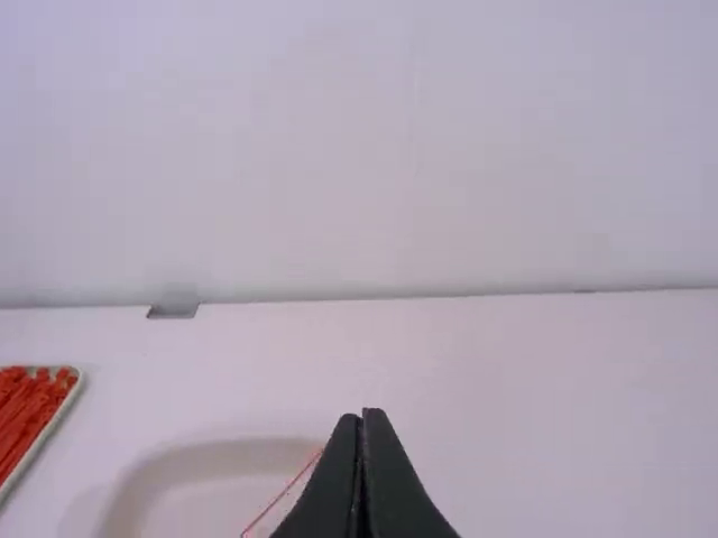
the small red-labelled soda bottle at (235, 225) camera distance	No small red-labelled soda bottle visible
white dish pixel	(168, 475)
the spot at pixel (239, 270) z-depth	606 millimeters
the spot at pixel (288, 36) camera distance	468 millimeters
